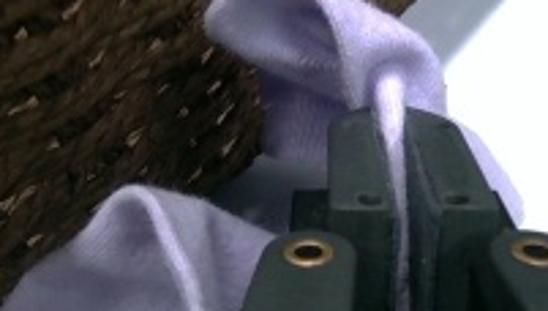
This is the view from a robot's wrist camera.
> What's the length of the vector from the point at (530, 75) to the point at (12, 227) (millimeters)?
About 162 mm.
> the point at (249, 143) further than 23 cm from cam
No.
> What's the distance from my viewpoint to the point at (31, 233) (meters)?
About 0.125 m.
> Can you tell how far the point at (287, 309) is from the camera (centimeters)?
About 6.3 cm.
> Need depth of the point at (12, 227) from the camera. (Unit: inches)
About 4.8 in.
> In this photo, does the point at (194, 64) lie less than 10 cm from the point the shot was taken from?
No.
